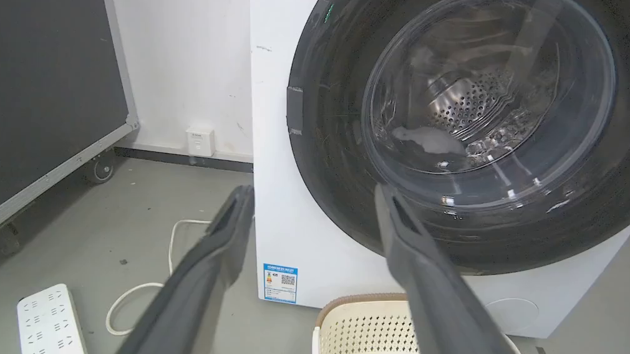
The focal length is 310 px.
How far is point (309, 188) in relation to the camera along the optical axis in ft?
1.502

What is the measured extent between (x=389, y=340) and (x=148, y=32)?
1095 millimetres

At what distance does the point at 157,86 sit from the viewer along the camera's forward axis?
3.446 feet

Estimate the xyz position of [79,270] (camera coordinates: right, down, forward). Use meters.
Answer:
(-0.581, 0.232, 0.740)

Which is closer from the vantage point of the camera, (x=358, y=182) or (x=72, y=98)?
(x=358, y=182)

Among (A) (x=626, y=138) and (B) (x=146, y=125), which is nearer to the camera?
(A) (x=626, y=138)

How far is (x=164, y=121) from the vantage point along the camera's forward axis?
3.667 ft

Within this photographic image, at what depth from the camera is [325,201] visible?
462 millimetres

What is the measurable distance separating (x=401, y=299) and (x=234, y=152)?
824 mm

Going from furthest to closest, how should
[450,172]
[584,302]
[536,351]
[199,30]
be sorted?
1. [199,30]
2. [584,302]
3. [536,351]
4. [450,172]

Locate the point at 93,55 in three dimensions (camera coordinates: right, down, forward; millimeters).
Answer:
(-650, -357, 873)

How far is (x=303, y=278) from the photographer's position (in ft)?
1.990

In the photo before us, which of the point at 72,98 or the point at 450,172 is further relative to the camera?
the point at 72,98

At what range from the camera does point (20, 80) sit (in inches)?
26.24

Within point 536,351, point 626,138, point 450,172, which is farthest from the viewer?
point 536,351

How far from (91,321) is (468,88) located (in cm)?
83.5

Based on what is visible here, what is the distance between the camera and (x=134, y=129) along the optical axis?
43.91 inches

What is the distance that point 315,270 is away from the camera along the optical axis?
591 millimetres

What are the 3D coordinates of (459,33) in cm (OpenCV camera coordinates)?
(17.9, -17.9, 37.4)

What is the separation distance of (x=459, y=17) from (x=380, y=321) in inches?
19.94

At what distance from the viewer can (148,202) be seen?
0.988 metres

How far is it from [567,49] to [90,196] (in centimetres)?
125.5

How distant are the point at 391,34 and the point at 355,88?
77 mm
